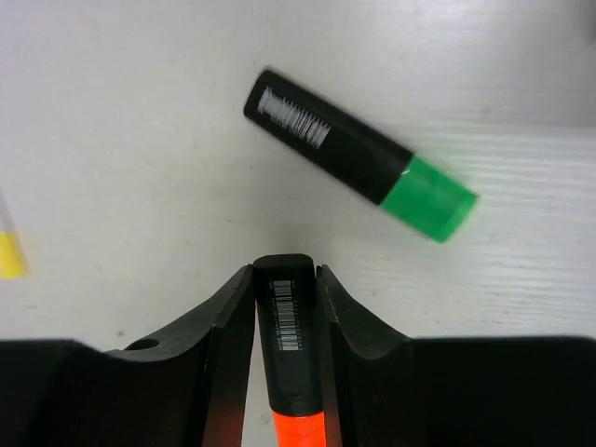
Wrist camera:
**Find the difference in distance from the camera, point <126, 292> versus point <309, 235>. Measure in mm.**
38 mm

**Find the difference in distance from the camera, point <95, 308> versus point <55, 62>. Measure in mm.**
50 mm

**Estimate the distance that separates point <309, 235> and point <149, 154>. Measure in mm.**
92 mm

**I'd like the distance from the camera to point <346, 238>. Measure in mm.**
180 mm

